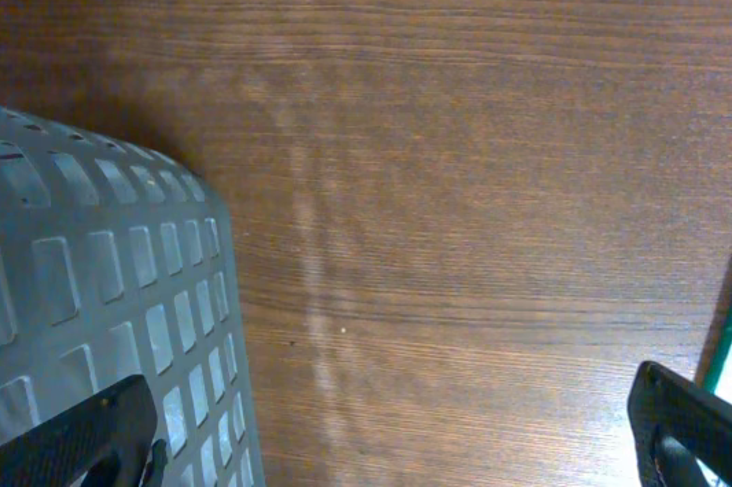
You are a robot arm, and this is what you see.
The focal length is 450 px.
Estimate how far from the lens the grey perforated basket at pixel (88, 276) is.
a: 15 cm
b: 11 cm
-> a: 15 cm
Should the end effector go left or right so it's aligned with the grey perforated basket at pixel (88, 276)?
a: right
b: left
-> b: left
